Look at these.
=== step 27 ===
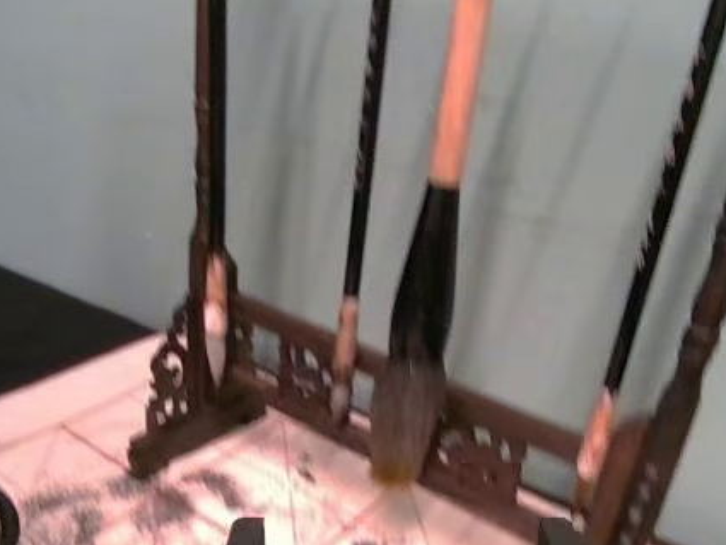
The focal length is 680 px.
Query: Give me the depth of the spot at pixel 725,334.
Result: About 13.5 inches.
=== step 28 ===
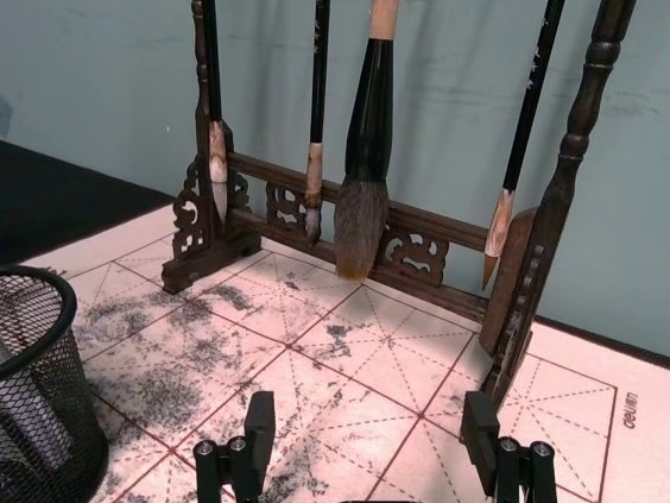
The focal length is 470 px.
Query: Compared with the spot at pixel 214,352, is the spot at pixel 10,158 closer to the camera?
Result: No.
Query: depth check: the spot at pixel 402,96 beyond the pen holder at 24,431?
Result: Yes.
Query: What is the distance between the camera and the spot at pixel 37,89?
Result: About 24.5 inches.
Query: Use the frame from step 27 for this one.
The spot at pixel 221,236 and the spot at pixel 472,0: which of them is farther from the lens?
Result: The spot at pixel 221,236.
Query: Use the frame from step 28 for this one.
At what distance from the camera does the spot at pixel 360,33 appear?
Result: About 14.8 inches.
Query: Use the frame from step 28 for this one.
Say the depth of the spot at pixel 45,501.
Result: About 8.0 inches.
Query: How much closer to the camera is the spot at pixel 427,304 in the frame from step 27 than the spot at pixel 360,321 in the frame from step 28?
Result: 3.3 inches.
